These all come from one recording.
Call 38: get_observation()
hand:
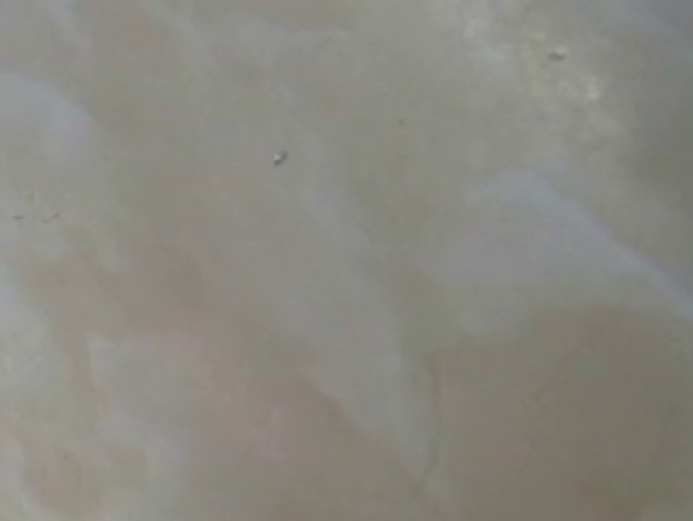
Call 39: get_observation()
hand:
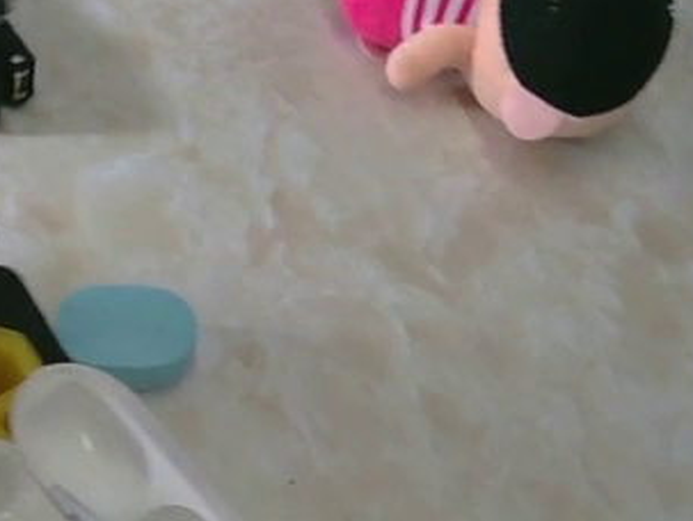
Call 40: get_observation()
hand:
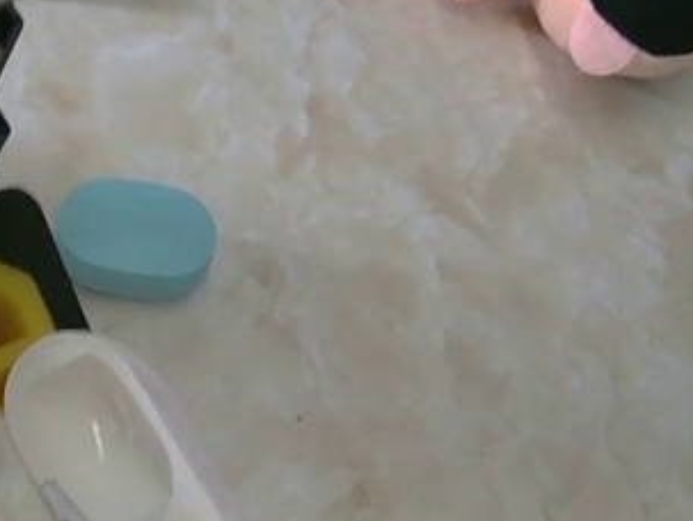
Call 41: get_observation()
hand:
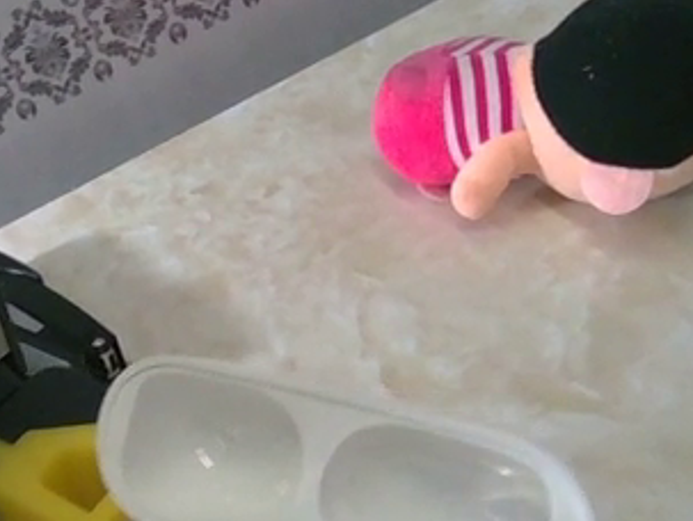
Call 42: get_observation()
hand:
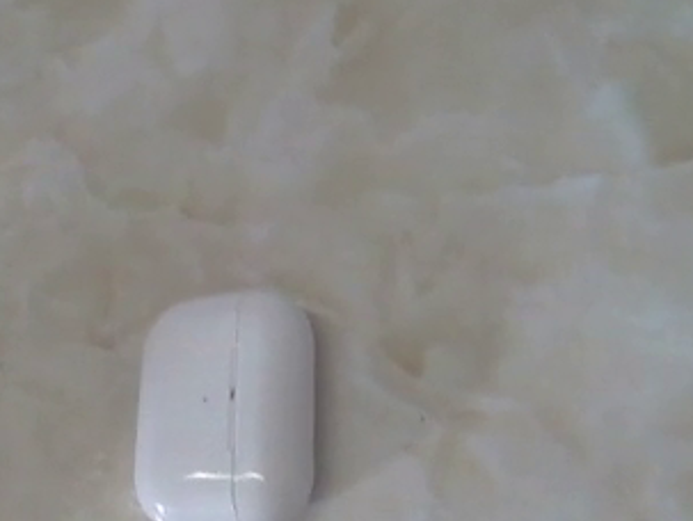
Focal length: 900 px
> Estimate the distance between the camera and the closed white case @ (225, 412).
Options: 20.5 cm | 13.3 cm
20.5 cm
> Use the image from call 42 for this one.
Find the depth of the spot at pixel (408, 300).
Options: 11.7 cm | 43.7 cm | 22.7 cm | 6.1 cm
22.7 cm
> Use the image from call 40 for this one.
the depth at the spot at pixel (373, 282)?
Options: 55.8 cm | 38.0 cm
38.0 cm
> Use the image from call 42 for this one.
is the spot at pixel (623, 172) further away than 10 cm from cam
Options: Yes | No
Yes
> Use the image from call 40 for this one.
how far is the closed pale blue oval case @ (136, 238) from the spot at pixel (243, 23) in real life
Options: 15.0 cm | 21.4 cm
15.0 cm
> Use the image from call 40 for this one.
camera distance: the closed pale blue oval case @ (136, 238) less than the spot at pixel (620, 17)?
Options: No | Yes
Yes
